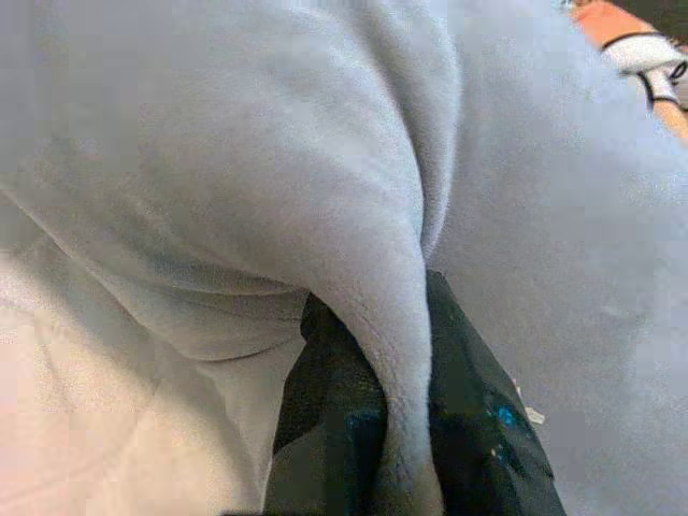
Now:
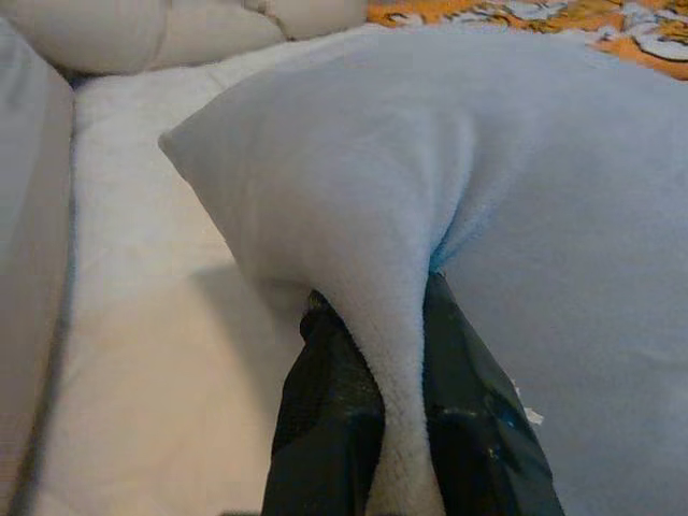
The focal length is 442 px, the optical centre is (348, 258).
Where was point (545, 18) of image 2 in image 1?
out of view
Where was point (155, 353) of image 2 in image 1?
out of view
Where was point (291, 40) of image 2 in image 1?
out of view
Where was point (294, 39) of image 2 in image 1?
out of view
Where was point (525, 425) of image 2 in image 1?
on the gripper
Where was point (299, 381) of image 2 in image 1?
on the gripper
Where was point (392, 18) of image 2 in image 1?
out of view
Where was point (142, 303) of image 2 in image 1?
out of view
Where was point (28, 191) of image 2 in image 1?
out of view
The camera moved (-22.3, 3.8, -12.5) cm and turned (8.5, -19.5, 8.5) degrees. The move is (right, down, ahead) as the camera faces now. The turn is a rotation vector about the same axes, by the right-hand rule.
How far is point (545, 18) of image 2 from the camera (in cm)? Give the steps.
Same point in image 1: out of view, so can't triangulate
Depth by eye ≈ 89.0 cm
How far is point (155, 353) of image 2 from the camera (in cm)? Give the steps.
Same point in image 1: out of view, so can't triangulate
Depth by eye ≈ 32.5 cm
